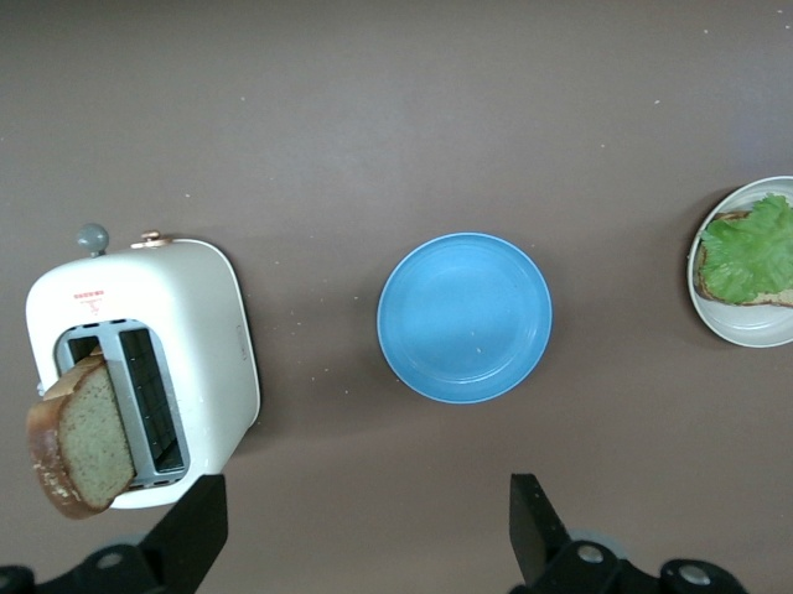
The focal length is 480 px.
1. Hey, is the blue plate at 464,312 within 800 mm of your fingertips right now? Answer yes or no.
yes
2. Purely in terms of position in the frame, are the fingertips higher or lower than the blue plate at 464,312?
lower
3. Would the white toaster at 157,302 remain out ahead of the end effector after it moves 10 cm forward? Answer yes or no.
yes
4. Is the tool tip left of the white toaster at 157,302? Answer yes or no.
no
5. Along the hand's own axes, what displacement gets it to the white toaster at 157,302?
left: 185 mm, up: 42 mm and forward: 225 mm
